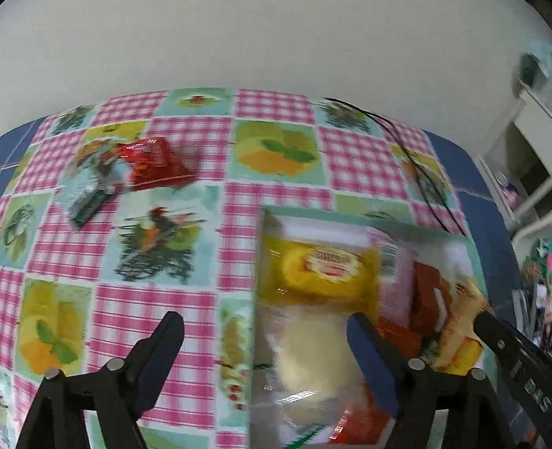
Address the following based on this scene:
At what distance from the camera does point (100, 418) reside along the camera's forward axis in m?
0.036

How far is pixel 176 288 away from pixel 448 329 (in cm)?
25.8

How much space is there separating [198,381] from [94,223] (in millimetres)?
201

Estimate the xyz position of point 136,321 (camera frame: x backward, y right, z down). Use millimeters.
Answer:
(-176, -124, 83)

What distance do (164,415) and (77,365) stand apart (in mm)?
97

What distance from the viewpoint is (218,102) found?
34.1 centimetres

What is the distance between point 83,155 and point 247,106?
25.9cm

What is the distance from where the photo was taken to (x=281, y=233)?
0.238 metres

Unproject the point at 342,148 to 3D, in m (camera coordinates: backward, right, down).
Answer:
(-0.325, 0.094, -0.109)

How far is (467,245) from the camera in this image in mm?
259

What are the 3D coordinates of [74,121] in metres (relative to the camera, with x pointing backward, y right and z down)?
(-0.294, -0.353, -0.199)

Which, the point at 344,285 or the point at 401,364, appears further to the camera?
the point at 344,285

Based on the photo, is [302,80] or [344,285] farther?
[302,80]

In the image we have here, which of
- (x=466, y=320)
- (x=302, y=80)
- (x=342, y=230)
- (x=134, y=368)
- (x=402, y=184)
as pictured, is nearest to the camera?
(x=134, y=368)

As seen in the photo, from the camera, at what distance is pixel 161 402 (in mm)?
143

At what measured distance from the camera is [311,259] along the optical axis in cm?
18.0

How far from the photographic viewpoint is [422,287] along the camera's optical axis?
20.2 cm

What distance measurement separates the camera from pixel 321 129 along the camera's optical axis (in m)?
0.340

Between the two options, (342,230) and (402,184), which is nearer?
(342,230)

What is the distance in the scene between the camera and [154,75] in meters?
0.328

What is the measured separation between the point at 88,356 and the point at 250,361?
0.155 meters

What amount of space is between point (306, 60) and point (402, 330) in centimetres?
40.7

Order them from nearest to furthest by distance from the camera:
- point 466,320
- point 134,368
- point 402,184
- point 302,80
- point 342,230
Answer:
point 134,368
point 466,320
point 342,230
point 402,184
point 302,80
